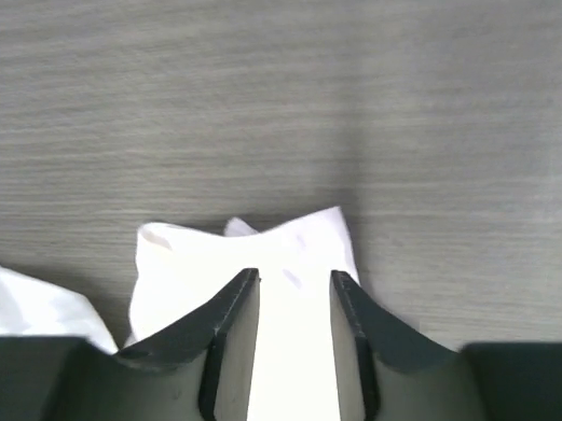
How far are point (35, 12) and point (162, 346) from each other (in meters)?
0.260

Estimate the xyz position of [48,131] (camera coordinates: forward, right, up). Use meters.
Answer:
(0.269, -0.144, 0.049)

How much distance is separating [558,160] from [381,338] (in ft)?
0.499

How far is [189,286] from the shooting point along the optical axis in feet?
0.789

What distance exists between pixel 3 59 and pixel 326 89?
0.206 m

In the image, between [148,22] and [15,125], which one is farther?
[15,125]

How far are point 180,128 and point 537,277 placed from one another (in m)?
0.199

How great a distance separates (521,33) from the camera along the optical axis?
0.596 ft

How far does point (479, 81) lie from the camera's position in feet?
0.621

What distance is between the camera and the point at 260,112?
224 millimetres

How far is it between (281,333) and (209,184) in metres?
0.092

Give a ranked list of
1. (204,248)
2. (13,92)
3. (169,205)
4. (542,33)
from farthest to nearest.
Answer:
(13,92) → (169,205) → (204,248) → (542,33)

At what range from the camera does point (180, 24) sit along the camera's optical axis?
0.758ft

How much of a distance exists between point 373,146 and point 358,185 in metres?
0.021

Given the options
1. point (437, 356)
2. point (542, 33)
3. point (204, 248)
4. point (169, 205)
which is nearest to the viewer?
point (437, 356)

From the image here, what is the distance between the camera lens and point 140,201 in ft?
0.838

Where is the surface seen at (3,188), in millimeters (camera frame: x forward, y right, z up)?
(287, -184, 14)

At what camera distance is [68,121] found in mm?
263

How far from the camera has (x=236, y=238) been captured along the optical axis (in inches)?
8.47

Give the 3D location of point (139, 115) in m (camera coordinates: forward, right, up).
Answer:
(0.247, -0.080, 0.054)

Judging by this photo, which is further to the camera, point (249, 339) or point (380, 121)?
point (380, 121)

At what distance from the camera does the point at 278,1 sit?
213 millimetres

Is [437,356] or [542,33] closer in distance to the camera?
[437,356]
